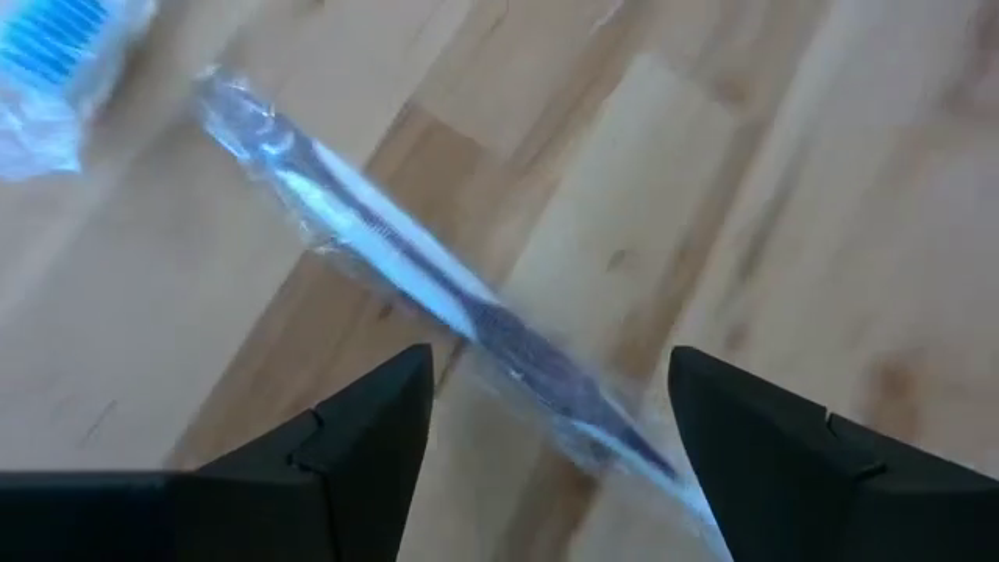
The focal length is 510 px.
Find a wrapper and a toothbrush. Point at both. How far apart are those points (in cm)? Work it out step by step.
Wrapper: pixel (67, 38), depth ≈ 10.2 cm
Toothbrush: pixel (337, 203), depth ≈ 11.5 cm
Difference in the image plane ≈ 6.1 cm
Depth difference = 11.5 - 10.2 = 1.3 cm
Straight-line distance = sqrt(difference in the image plane^2 + depth difference^2) = sqrt(6.1^2 + 1.3^2) = 6.2 cm
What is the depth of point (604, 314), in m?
0.12
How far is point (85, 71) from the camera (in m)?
0.11
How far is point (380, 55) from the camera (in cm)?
12.3
